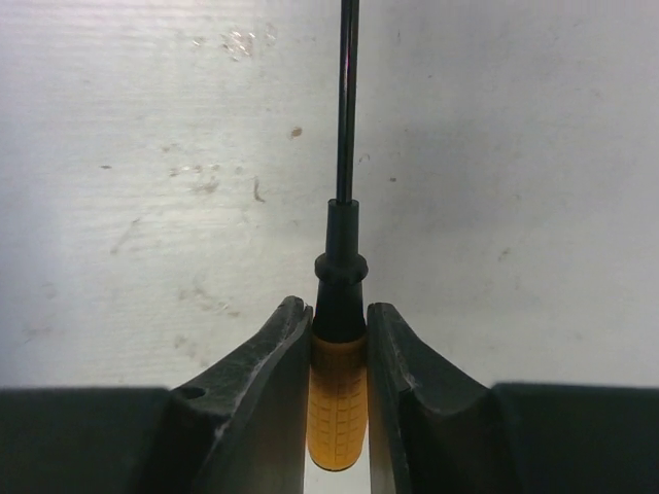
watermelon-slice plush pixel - no watermelon-slice plush in view
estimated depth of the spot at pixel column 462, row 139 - 16.9 cm
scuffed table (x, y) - column 584, row 154
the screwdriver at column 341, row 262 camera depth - 11.8 cm
